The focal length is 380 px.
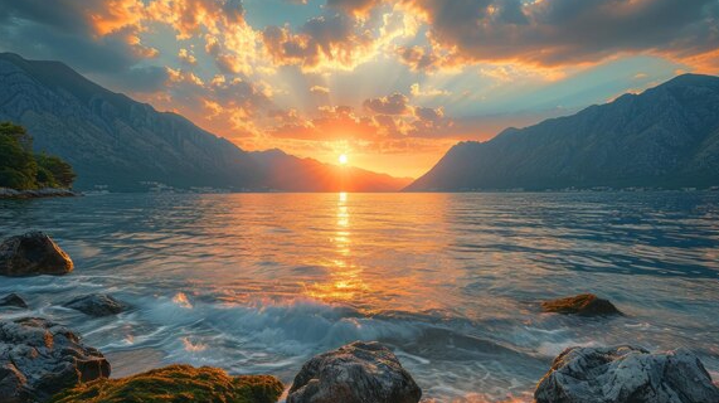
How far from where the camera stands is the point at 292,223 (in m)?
57.3

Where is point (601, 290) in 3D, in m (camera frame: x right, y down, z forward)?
(11.51, 4.24, 17.96)

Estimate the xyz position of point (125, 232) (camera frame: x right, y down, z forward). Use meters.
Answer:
(-24.26, 3.25, 40.11)

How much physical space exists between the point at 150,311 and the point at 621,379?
48.0 feet

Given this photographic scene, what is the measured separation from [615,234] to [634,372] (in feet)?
135

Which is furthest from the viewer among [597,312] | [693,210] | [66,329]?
[693,210]

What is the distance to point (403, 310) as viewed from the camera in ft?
47.1

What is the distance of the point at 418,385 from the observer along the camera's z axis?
317 inches

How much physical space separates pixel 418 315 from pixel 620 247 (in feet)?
86.6

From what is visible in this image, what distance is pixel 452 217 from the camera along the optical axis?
68.4 meters

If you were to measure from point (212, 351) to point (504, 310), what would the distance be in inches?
411

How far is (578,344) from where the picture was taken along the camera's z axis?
37.1 ft

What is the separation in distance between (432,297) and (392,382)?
9.63 meters

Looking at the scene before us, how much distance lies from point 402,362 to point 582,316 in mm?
7848

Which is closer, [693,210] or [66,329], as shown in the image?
[66,329]

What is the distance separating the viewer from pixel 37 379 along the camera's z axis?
289 inches

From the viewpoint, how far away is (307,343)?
38.6 feet

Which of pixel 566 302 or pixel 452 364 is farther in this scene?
pixel 566 302

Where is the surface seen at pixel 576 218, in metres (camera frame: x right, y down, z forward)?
(35.92, 2.89, 62.75)

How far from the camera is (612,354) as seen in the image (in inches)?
271

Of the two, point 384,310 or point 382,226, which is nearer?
point 384,310

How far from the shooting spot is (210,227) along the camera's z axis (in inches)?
1901

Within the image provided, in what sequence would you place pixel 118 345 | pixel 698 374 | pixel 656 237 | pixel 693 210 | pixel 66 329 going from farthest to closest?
pixel 693 210 → pixel 656 237 → pixel 118 345 → pixel 66 329 → pixel 698 374
